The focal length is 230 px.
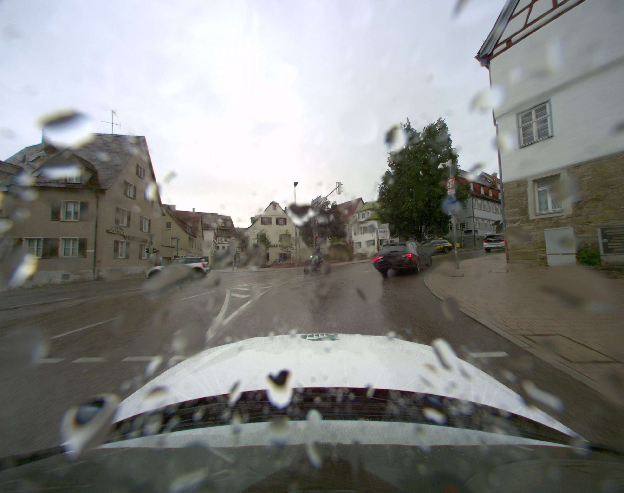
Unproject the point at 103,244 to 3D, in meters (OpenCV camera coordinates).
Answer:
(-18.84, -0.08, 20.62)

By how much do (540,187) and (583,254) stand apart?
3.12 metres

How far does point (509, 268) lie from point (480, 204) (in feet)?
102

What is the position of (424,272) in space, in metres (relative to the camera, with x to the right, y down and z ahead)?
(4.75, 1.19, 10.29)

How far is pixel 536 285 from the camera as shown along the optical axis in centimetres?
642

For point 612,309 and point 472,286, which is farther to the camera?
point 472,286

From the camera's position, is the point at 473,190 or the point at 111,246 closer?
the point at 111,246

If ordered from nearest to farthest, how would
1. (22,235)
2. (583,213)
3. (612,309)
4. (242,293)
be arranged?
(612,309) → (242,293) → (583,213) → (22,235)

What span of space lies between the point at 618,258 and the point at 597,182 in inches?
112

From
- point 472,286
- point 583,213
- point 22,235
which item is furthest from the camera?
point 22,235

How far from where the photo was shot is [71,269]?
65.9ft

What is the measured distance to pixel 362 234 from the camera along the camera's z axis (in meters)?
51.4

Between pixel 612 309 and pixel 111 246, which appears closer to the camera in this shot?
pixel 612 309

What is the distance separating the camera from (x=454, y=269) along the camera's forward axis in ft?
33.5

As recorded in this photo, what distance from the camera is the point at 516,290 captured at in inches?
237

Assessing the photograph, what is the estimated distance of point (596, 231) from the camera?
8.14m

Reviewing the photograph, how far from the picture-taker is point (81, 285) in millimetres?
20099

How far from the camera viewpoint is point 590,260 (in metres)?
8.30

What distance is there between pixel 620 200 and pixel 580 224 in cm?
118

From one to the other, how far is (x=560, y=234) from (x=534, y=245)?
1.17m

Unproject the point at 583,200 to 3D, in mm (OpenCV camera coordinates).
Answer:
(10059, -1673, 8802)

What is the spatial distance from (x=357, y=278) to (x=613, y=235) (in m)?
8.58

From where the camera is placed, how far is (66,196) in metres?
20.3
